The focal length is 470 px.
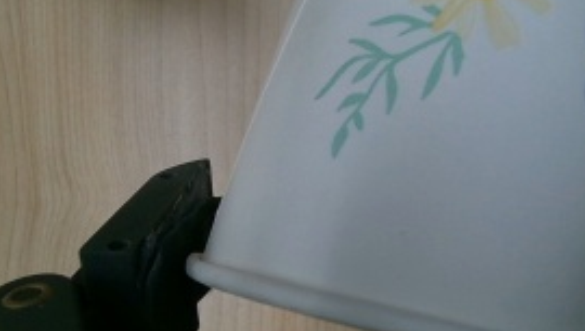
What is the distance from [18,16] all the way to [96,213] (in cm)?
9.1

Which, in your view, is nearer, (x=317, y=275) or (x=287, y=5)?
(x=317, y=275)

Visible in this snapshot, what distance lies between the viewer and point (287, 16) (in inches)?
8.13

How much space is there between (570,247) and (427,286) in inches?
0.73

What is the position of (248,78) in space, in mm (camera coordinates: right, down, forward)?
(-19, -38, 210)

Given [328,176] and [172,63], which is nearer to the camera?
[328,176]

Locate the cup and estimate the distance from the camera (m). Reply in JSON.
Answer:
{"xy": [434, 141], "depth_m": 0.051}

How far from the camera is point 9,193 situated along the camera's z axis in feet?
0.725

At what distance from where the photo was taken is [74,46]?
0.699 ft

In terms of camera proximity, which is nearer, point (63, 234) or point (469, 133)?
point (469, 133)

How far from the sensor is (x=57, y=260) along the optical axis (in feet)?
0.731

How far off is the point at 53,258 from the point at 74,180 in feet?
0.126

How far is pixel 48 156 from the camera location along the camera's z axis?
218 millimetres

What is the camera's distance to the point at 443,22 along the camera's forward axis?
55 mm

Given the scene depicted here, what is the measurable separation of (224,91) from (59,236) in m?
0.101

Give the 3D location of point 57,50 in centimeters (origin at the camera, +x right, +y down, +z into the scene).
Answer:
(-10.2, -5.0, 21.4)

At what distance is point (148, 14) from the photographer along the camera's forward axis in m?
0.210

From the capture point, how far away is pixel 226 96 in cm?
21.1
